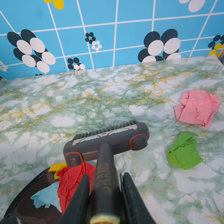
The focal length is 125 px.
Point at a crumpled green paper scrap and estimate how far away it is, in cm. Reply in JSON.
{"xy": [183, 151], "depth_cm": 28.7}
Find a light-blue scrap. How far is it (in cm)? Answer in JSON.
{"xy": [48, 195], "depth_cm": 7.0}
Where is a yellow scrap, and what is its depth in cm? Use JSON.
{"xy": [58, 168], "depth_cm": 32.0}
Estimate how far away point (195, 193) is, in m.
0.258
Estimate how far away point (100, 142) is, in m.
0.156
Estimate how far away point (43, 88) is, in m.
0.528
